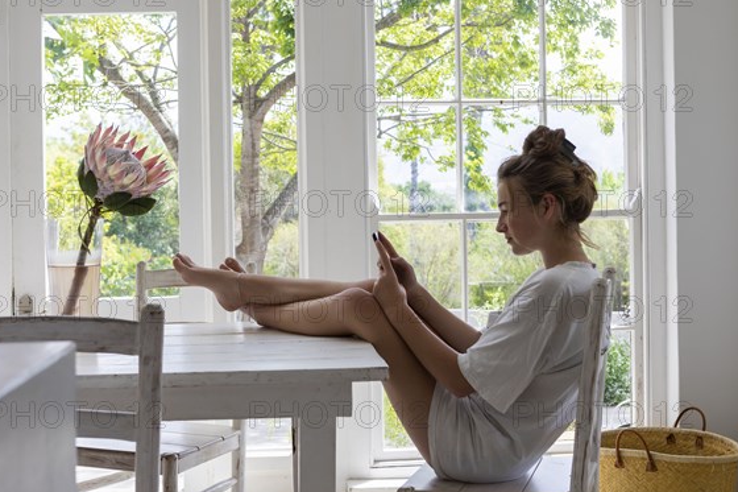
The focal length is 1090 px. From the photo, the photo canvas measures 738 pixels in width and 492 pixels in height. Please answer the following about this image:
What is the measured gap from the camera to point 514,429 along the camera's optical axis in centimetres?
254

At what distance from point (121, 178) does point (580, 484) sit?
1.39m

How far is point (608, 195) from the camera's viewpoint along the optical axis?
4.05 m

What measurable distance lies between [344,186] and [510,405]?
1.56 meters

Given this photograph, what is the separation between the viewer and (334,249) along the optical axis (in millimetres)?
3894

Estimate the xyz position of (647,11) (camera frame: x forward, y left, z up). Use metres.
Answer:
(3.97, -1.02, 0.86)

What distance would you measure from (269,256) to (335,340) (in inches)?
51.3

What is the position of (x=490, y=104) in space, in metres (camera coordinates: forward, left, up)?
(3.99, -0.45, 0.52)

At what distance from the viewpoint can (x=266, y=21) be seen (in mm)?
3970

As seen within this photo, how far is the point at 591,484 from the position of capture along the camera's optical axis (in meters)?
2.45

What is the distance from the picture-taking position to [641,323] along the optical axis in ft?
13.2

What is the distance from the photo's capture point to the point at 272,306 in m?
3.02

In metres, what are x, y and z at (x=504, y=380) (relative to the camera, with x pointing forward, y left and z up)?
(2.49, -0.31, -0.31)

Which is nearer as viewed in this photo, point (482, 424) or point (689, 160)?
point (482, 424)

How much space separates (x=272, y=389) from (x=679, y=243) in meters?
2.10

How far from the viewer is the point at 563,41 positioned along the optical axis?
4.01 m

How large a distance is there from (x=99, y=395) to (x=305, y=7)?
203cm

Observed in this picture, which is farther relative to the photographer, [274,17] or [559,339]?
[274,17]

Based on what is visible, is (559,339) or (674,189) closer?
(559,339)

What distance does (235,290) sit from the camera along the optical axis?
2979 millimetres

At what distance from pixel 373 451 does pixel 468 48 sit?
5.00ft
